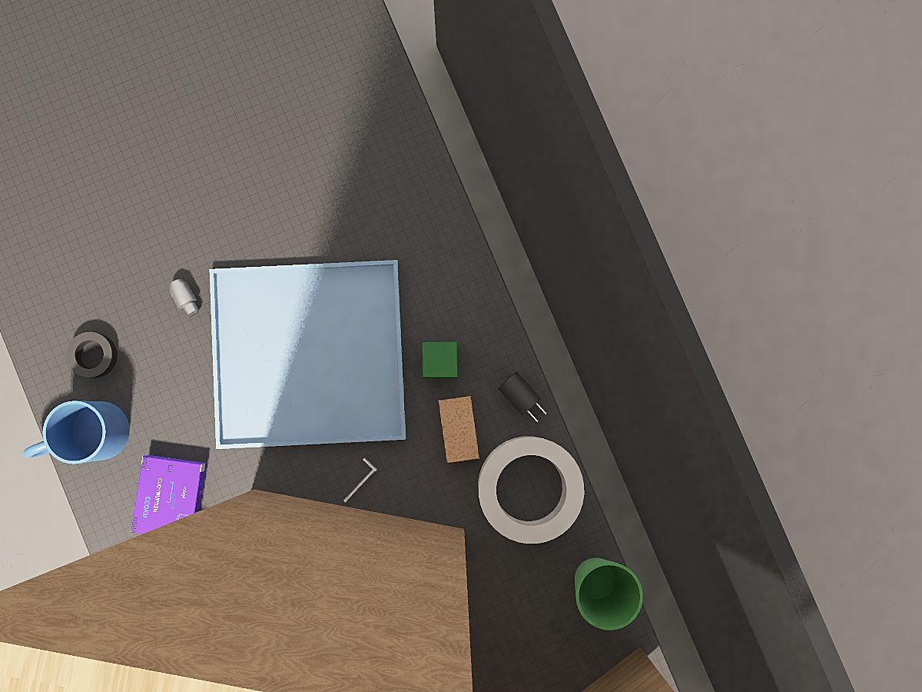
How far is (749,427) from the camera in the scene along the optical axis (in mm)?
2043

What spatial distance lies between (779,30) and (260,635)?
73.52 inches

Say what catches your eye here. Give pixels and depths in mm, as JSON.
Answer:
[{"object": "block", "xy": [439, 360], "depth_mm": 1170}, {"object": "mug", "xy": [82, 432], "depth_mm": 1199}]

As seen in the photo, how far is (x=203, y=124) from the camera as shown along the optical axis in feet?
4.013

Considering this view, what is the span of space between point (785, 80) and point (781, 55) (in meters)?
0.049

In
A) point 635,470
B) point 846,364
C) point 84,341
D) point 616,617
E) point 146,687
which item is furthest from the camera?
point 846,364

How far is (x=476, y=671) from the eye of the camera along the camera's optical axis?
118.9 centimetres

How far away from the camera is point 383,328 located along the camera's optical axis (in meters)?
1.207

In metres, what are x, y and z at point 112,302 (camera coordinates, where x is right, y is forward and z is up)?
(-0.394, 1.211, 0.049)

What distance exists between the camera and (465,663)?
56.4cm

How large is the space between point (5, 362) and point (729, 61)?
1.510 metres

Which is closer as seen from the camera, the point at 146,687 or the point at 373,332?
the point at 146,687

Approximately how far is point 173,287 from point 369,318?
0.221 meters

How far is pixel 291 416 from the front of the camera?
120.1cm

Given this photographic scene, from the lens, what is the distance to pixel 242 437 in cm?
120.0

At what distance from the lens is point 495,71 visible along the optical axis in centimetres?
153.1

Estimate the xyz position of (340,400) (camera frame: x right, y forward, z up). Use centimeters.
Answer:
(-13.5, 120.3, -6.1)

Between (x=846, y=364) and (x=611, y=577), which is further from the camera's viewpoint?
(x=846, y=364)
